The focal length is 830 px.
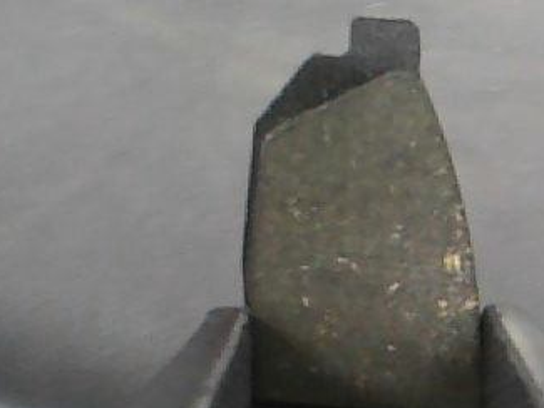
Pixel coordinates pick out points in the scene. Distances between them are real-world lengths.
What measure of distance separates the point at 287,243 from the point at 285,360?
1.8cm

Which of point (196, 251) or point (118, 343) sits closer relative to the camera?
point (118, 343)

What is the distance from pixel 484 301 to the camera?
488mm

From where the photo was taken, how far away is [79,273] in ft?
1.751

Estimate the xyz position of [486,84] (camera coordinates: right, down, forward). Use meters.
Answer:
(0.177, -0.099, 0.669)

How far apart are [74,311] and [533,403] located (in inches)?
17.58

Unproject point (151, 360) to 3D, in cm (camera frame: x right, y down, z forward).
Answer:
(-6.7, 8.8, 48.1)

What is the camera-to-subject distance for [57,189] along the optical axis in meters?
0.598

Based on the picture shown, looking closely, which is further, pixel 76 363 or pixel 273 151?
pixel 76 363

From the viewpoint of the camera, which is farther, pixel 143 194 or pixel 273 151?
pixel 143 194

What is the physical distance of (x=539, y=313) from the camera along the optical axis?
1.556 ft

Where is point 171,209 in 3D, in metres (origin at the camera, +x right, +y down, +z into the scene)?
(-0.068, 0.004, 0.573)

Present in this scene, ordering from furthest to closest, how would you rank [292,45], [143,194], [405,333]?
1. [292,45]
2. [143,194]
3. [405,333]

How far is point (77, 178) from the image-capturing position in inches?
23.95

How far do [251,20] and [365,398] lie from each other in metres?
0.685

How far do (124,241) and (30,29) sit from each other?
32.4cm

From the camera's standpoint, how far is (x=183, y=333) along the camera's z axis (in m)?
0.488

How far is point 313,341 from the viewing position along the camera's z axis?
12.7 centimetres

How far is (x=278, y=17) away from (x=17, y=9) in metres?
0.251

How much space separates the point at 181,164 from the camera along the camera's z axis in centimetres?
61.2

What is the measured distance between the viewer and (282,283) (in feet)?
0.424

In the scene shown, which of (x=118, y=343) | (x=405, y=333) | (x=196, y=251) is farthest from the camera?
(x=196, y=251)

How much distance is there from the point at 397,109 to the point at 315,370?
0.152 feet
